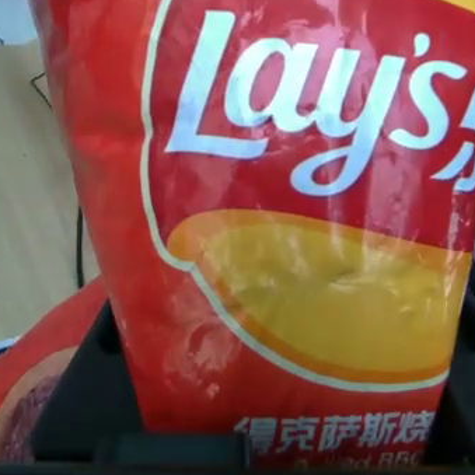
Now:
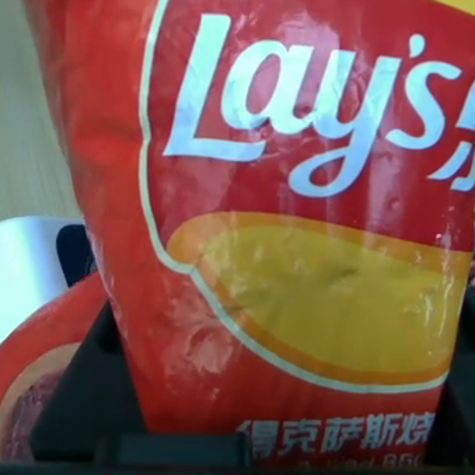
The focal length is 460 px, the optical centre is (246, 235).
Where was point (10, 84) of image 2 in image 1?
out of view
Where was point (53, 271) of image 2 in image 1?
out of view
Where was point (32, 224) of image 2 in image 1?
out of view
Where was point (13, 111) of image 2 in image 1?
out of view
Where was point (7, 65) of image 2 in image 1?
out of view
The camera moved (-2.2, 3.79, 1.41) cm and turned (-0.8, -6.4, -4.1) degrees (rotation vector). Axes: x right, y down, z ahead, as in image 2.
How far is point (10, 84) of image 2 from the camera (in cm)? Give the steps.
In image 1: out of view, so can't triangulate
Estimated depth ≈ 25.2 cm
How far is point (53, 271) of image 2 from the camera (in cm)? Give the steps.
In image 1: out of view, so can't triangulate
Estimated depth ≈ 13.8 cm
